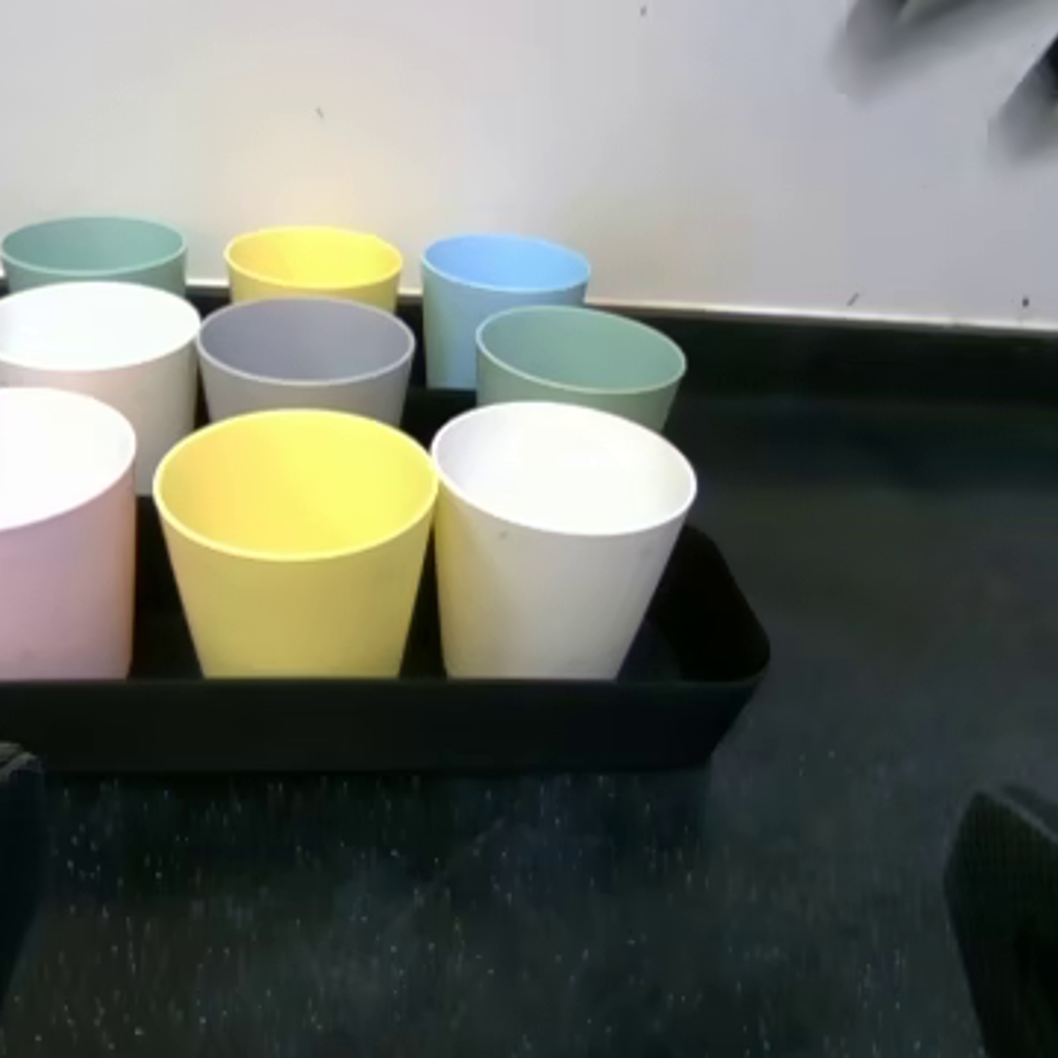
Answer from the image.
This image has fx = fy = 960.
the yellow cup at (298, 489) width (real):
68 mm
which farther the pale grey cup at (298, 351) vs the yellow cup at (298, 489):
the pale grey cup
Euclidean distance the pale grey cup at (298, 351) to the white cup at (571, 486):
133 mm
